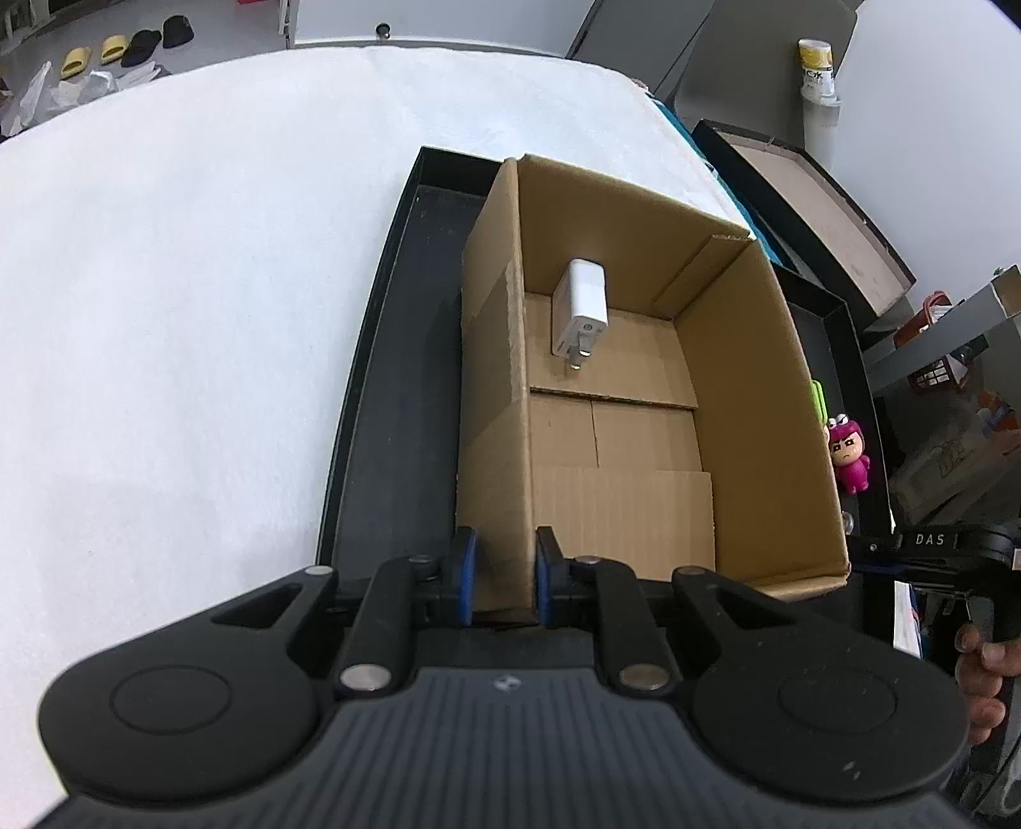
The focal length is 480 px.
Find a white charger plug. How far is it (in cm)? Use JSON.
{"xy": [579, 298], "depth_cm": 24.9}
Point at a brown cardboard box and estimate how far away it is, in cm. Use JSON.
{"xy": [671, 453], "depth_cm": 27.1}
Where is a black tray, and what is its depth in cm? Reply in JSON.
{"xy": [391, 490], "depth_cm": 22.8}
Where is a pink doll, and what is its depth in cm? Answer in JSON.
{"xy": [849, 456], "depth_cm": 31.5}
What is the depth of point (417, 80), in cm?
37.5
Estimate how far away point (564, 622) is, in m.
0.099
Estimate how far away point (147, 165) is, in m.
0.252
